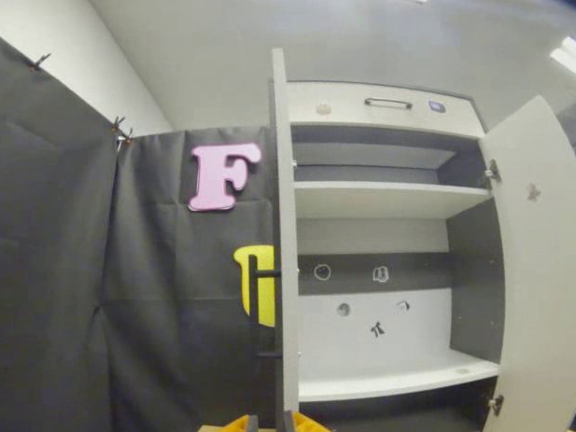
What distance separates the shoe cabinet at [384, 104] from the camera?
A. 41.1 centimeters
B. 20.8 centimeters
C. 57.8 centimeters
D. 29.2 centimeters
C
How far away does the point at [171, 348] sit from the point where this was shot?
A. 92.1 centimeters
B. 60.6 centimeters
A
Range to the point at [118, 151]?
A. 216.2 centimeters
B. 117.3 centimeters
B
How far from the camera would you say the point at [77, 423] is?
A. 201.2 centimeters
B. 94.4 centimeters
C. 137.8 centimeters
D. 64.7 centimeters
D
